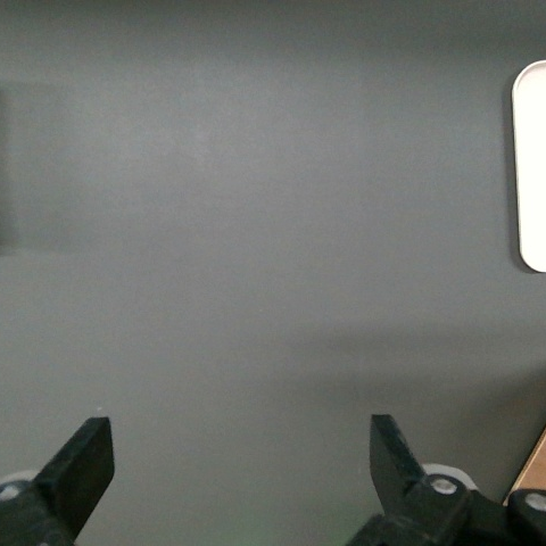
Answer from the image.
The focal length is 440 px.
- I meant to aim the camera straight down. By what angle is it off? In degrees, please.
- 8 degrees
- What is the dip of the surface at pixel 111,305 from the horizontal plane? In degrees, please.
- 0 degrees
